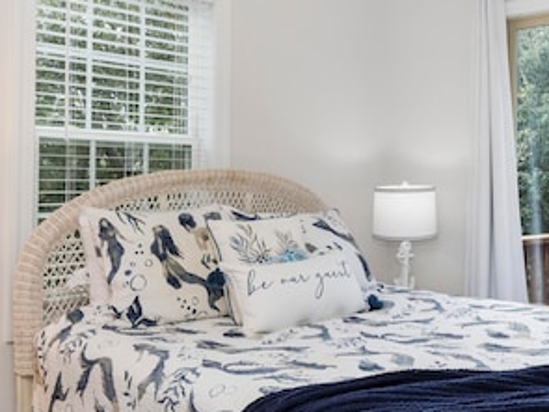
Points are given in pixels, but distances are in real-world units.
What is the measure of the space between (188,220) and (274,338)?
0.71 meters

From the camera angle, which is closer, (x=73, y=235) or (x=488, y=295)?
(x=73, y=235)

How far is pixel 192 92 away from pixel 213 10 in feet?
1.31

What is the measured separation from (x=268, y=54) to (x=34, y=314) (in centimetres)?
171

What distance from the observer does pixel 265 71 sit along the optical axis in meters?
3.69

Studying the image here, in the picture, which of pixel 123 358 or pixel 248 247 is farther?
pixel 248 247

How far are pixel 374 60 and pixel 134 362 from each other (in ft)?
8.81

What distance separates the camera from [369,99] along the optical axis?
14.0 feet

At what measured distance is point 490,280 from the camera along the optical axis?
3.73 meters

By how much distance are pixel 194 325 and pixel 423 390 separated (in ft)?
3.58

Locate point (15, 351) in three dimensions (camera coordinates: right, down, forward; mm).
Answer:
(-915, 518, 2742)

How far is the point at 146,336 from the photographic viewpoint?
2374mm

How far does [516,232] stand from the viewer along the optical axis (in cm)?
366

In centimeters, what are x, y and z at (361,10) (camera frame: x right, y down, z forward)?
(51, -113, 419)

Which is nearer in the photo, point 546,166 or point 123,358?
point 123,358

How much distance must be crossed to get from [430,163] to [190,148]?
56.6 inches

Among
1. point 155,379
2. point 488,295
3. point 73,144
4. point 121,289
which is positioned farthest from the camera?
point 488,295

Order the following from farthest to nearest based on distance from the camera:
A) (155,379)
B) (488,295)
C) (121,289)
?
(488,295) → (121,289) → (155,379)

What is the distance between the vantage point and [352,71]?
4148 millimetres

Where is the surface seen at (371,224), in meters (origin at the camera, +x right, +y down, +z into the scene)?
(0.57, 0.11, 4.25)

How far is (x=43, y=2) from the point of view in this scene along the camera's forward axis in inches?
117

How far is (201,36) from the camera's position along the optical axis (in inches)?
137

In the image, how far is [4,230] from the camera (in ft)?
9.30
